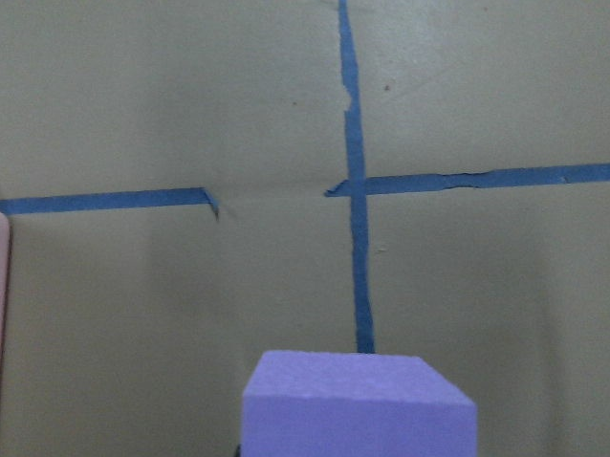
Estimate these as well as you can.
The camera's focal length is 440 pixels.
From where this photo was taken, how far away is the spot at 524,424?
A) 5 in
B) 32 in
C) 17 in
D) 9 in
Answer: D
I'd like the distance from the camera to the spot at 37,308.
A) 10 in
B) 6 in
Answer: A
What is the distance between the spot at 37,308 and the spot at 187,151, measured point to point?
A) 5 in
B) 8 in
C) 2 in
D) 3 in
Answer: A
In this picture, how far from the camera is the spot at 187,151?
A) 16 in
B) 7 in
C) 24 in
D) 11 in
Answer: D
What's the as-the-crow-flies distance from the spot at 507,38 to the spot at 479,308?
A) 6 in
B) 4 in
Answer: A
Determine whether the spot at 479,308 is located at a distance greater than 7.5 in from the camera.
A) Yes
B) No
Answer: A
